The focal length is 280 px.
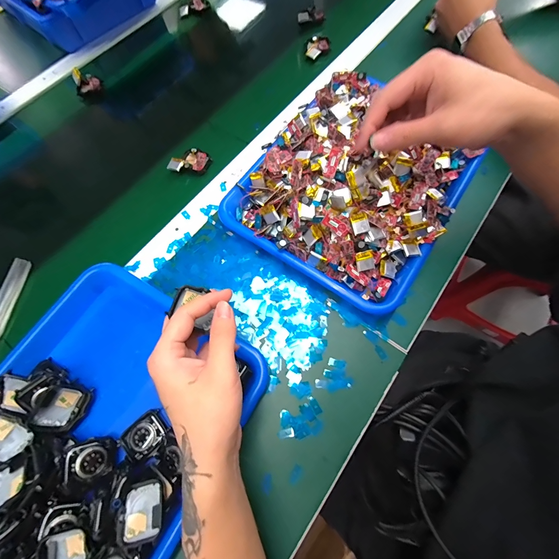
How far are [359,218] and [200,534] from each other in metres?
0.299

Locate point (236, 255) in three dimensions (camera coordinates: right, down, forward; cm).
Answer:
(-5.5, -3.2, 36.6)

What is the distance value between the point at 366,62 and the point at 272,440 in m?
0.612

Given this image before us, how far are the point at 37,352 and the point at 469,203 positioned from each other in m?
0.552

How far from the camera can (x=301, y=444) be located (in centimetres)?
28.6

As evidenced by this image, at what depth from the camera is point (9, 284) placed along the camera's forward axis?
354 mm

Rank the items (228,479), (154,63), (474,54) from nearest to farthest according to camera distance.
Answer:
1. (228,479)
2. (474,54)
3. (154,63)

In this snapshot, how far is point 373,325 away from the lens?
1.075 ft

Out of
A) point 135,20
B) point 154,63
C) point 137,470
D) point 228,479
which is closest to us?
point 228,479

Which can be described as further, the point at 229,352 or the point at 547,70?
the point at 547,70

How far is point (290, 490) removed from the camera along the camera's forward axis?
0.895 feet

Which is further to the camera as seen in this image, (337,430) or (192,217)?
(192,217)

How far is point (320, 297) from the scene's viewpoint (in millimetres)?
340

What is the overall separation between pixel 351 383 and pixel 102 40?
0.746m

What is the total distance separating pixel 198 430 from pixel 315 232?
0.222m

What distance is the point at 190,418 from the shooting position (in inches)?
7.83

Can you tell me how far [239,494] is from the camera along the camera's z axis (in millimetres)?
217

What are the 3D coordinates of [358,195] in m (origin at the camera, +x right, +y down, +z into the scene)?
(0.091, -0.096, 0.323)

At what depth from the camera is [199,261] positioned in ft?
1.197

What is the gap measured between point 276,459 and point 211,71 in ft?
4.301

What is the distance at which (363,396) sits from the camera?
30.0cm

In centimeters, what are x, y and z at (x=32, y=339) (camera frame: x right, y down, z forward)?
(-26.3, 6.4, 30.1)

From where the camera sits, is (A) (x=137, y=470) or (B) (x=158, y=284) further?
(B) (x=158, y=284)
